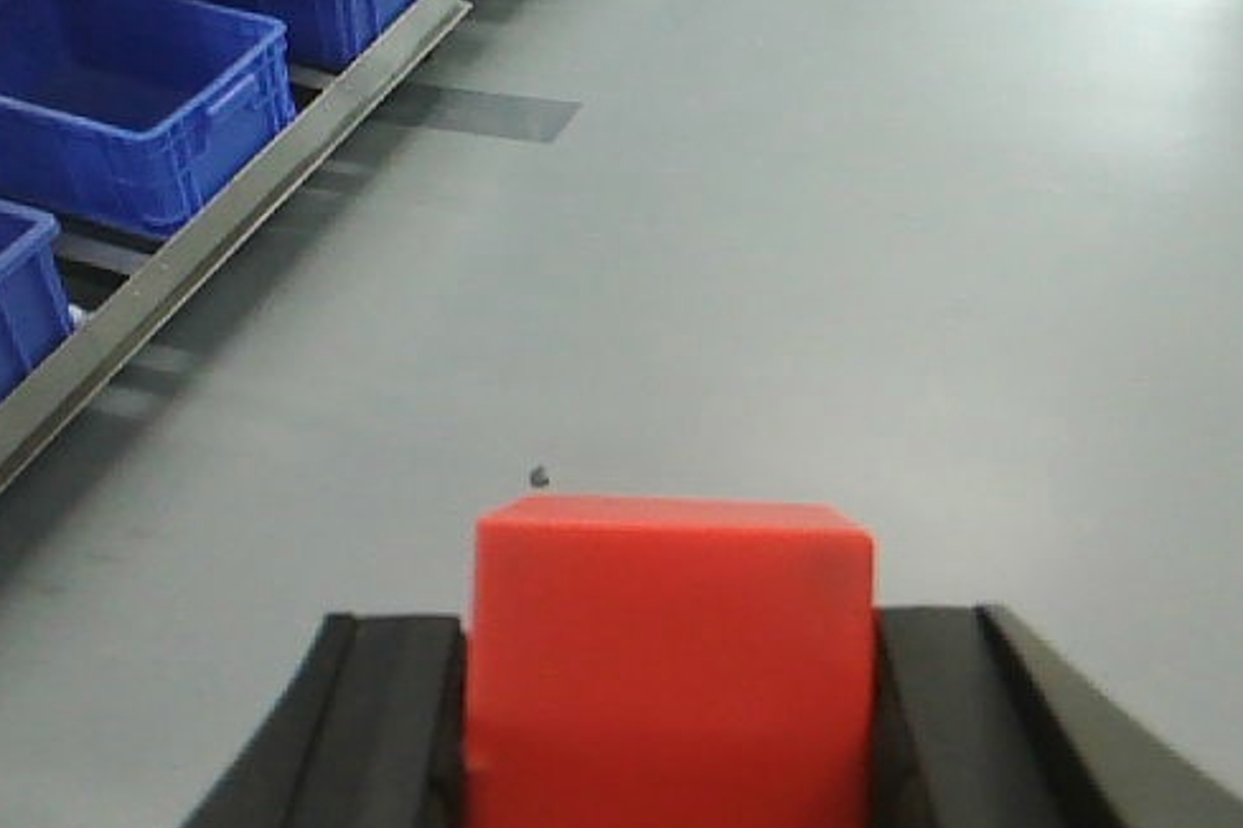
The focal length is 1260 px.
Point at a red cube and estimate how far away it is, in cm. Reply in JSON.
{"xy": [674, 651], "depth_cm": 11.0}
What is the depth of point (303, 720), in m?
0.105
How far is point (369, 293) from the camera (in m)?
1.793
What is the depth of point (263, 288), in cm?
179.8
